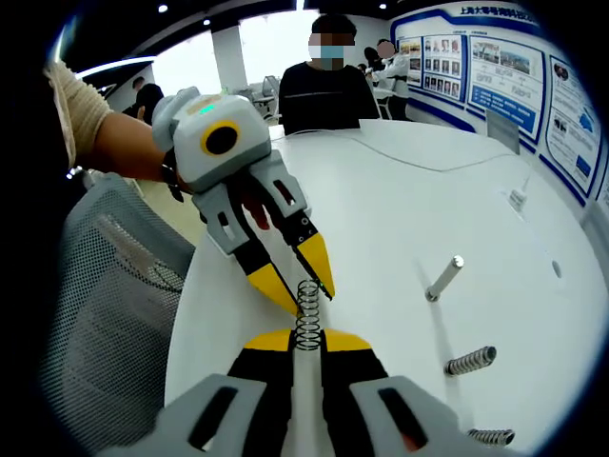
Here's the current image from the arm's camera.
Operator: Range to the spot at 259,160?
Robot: approx. 5.8 inches
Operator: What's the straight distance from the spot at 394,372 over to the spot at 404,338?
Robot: approx. 1.3 inches
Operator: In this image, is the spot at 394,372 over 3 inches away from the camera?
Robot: yes
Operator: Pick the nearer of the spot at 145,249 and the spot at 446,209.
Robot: the spot at 145,249
